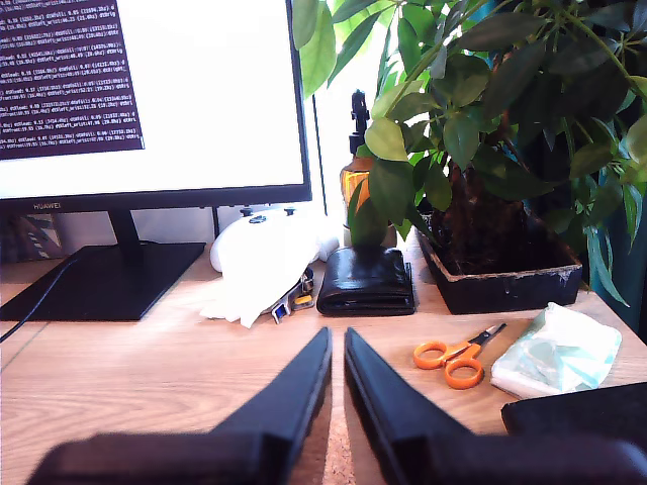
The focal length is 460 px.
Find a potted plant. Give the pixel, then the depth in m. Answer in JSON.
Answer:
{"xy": [485, 244], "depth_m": 0.482}

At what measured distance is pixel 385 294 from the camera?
1.433 ft

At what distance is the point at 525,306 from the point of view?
421 millimetres

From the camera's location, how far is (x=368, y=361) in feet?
0.349

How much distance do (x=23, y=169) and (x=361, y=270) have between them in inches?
14.15

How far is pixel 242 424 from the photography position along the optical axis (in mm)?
80

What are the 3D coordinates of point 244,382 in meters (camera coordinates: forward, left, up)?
(0.372, 0.069, -0.113)

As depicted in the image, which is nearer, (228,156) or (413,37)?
(228,156)

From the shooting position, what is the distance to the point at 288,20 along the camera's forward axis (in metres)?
0.386

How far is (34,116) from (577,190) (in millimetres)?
523

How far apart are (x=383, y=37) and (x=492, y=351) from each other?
13.15 inches

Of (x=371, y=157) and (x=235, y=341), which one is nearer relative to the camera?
(x=235, y=341)

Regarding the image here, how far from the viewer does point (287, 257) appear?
1.552 ft

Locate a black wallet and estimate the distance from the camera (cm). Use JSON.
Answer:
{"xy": [364, 282], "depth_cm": 45.1}

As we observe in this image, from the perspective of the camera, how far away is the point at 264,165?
0.428 m

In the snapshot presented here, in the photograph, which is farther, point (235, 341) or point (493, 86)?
point (235, 341)

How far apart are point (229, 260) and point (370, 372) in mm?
406

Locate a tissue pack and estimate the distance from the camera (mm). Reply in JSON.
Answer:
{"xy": [556, 349], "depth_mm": 318}

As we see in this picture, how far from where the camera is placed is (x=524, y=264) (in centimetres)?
47.0

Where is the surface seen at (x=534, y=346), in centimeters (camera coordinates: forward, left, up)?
(32.1, -14.2, -7.2)
